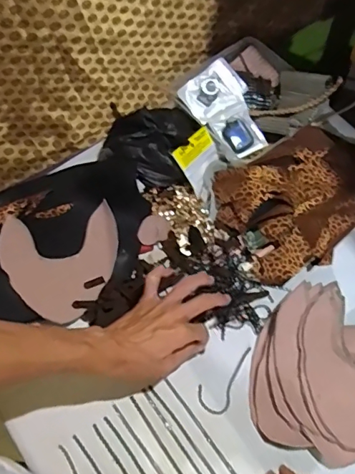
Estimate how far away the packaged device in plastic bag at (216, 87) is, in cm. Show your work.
Edges: (191, 116), (240, 78)
Real size ≈ 10.3 cm
Apparent size = sqrt((240 - 191)^2 + (116 - 78)^2) = 62 px
Focal length ≈ 470 px
Distance = focal length * real size / apparent size = 470 * 10.3 / 62 = 78.1 cm
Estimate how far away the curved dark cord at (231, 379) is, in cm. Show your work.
Edges: (248, 346), (221, 415)
Real size ≈ 9.7 cm
Apparent size = sqrt((248 - 221)^2 + (415 - 346)^2) = 74 px
Distance = focal length * real size / apparent size = 470 * 9.7 / 74 = 61.6 cm
